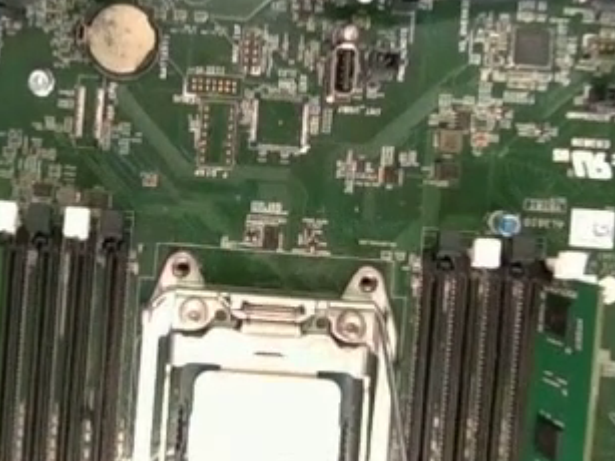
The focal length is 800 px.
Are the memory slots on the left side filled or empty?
They look empty
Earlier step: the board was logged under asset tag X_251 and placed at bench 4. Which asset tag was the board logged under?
The board was logged under asset tag X_251.
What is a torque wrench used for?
Tightening bolts to a set torque
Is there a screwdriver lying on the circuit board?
No, there isn't
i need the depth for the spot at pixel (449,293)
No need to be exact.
Around 24 cm.
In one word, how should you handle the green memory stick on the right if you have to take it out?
Gently
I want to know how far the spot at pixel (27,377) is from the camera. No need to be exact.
Around 23 cm.
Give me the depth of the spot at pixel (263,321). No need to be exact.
Around 23 cm.
